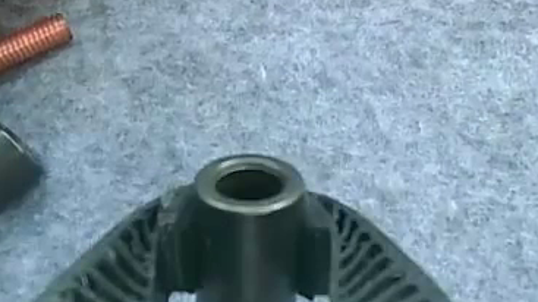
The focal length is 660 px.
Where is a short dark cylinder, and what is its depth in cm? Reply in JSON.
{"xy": [248, 280], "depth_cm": 11.1}
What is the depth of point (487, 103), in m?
0.189
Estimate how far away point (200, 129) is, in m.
0.188
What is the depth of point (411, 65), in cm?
19.5
